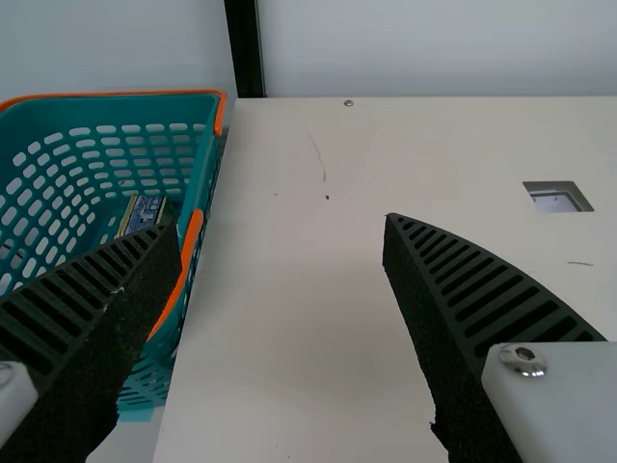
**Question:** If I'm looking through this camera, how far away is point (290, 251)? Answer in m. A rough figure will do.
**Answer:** 0.39

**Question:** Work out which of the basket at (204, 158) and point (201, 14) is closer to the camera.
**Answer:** basket at (204, 158)

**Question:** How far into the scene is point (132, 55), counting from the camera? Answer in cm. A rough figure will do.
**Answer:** 57

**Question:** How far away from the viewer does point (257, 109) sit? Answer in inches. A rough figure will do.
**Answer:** 22

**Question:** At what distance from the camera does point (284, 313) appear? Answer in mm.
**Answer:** 345

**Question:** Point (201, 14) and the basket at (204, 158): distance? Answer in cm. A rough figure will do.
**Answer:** 27

